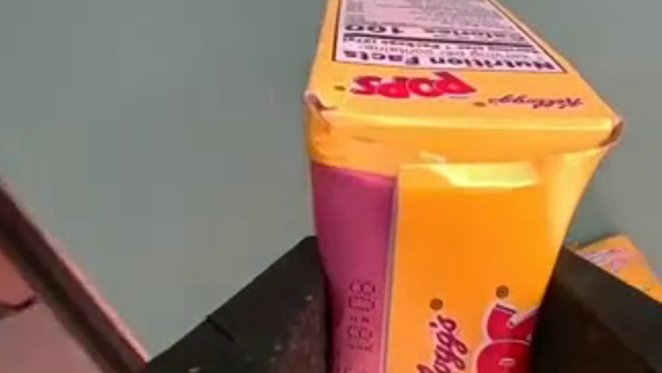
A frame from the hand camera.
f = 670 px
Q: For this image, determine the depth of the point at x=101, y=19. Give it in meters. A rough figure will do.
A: It's 0.27 m away.
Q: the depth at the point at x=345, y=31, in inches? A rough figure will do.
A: Roughly 5 in from the viewpoint.
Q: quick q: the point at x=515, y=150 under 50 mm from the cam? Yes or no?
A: No.
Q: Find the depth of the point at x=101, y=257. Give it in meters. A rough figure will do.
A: 0.30 m from the camera.
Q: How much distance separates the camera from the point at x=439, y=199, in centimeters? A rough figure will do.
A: It's roughly 9 cm from the lens.
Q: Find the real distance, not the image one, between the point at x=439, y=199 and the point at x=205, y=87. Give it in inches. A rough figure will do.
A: About 8 in, straight-line.
